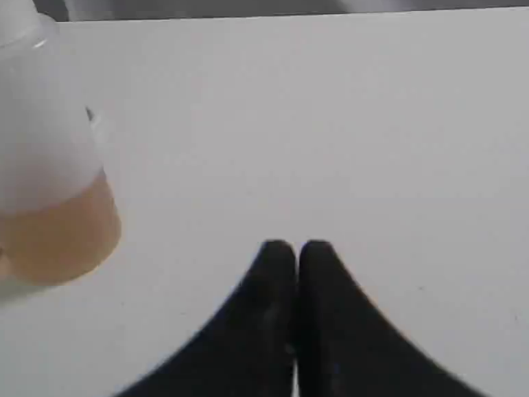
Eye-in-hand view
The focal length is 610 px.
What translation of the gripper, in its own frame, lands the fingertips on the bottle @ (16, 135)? 149 mm left, 41 mm down and 203 mm forward
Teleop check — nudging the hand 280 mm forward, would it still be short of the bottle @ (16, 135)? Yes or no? no
